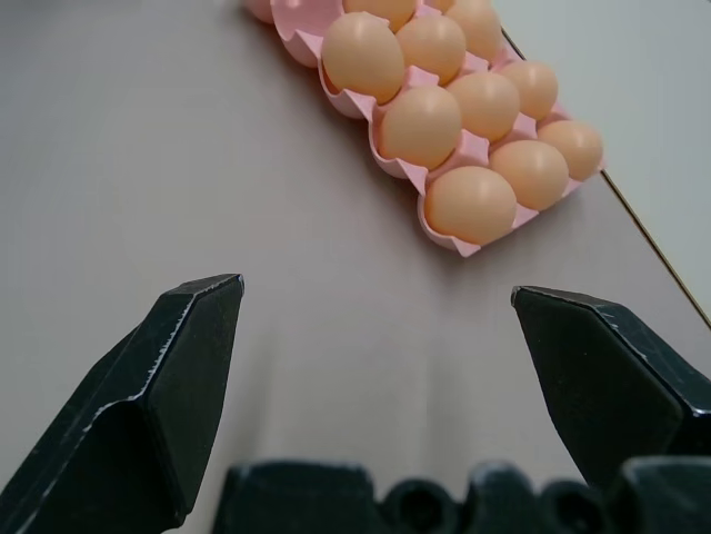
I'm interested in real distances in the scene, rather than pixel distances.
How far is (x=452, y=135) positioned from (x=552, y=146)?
7.0cm

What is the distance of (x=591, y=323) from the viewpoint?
7.3cm

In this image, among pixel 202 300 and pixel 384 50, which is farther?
pixel 384 50

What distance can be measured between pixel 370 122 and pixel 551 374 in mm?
163

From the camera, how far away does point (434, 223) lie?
0.695 ft

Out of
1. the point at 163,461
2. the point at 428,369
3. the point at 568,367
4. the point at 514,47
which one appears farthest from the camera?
the point at 514,47

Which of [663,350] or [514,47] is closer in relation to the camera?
[663,350]

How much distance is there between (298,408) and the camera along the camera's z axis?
6.64 inches

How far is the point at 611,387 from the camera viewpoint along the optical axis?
69 mm

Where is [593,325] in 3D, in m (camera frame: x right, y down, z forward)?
(0.040, 0.010, 0.072)

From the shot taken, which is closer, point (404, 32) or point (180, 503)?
point (180, 503)

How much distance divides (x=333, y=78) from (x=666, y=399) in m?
0.206

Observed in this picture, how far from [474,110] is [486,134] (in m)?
0.014

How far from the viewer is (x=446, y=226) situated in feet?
0.684

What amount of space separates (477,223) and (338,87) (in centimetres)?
9.9

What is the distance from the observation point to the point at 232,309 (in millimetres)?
95

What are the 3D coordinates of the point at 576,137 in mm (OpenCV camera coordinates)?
(126, -72, 244)

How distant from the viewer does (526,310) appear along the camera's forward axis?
9.8cm

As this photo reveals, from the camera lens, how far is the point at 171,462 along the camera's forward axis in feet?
0.202

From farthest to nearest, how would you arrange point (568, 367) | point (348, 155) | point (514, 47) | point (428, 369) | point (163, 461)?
point (514, 47) → point (348, 155) → point (428, 369) → point (568, 367) → point (163, 461)

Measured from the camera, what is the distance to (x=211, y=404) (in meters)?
0.080

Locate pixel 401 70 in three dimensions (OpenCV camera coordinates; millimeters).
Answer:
(27, -102, 229)
